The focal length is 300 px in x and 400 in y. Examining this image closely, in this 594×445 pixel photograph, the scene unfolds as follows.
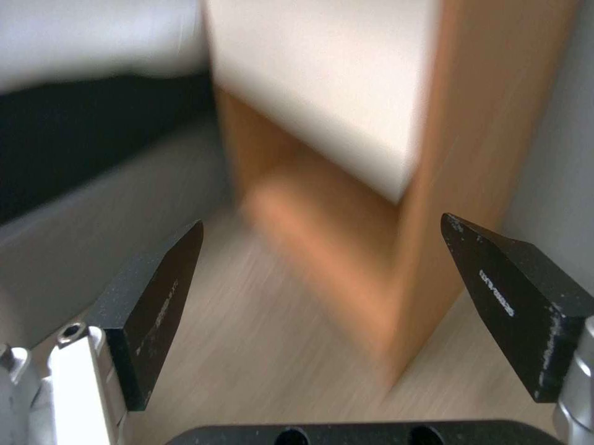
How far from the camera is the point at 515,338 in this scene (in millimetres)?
88

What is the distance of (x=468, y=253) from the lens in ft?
0.36

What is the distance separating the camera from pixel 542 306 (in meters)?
0.08

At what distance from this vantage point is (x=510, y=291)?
0.293ft

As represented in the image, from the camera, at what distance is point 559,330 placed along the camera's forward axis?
0.07 metres

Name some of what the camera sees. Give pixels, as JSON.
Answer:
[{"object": "wooden nightstand", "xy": [346, 185]}]

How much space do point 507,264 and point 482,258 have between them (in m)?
0.01

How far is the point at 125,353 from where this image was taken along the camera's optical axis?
0.245 feet

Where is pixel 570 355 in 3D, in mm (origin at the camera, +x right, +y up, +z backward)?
(69, -25, -76)

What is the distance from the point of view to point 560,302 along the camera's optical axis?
0.249 feet

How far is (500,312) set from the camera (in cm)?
9.4

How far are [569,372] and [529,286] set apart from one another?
0.02 m

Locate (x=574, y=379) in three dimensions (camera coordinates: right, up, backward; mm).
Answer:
(69, -29, -74)
